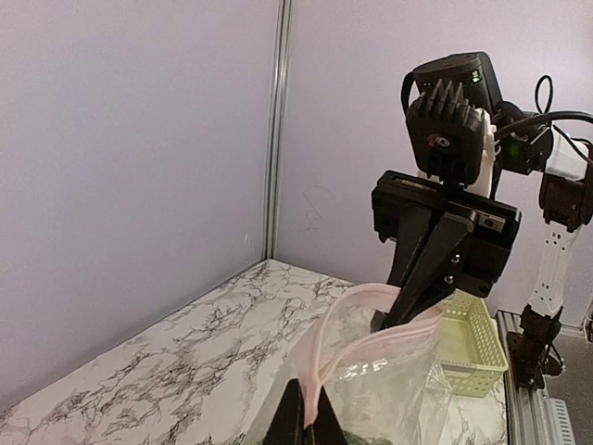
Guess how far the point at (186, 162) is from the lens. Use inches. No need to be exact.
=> 25 in
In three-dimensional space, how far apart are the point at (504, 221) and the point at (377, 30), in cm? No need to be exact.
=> 76 cm
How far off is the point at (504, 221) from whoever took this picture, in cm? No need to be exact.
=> 17 cm
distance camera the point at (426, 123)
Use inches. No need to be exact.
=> 5 in
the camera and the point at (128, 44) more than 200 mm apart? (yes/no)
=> yes
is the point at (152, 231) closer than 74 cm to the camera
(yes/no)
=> yes
